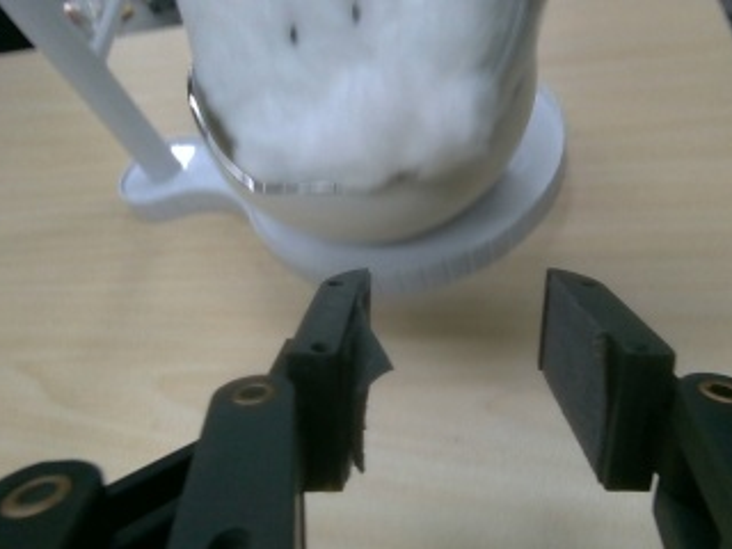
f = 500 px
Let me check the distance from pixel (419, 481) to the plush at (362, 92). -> ~128 mm
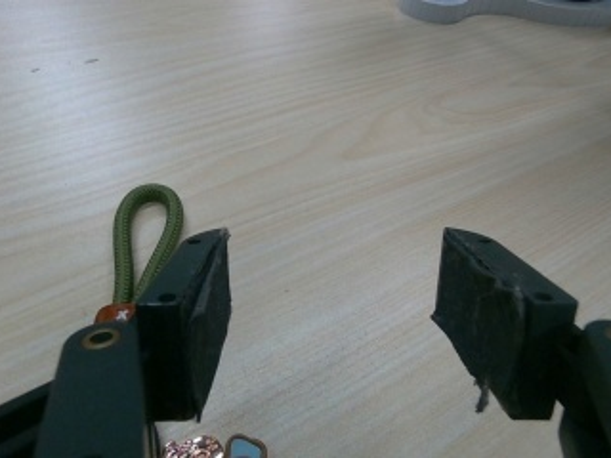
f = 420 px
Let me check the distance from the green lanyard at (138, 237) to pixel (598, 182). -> ~243 mm
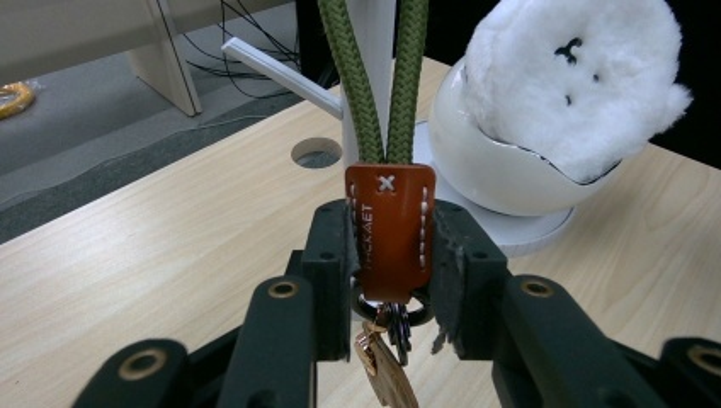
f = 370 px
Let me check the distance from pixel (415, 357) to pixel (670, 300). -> ~183 mm
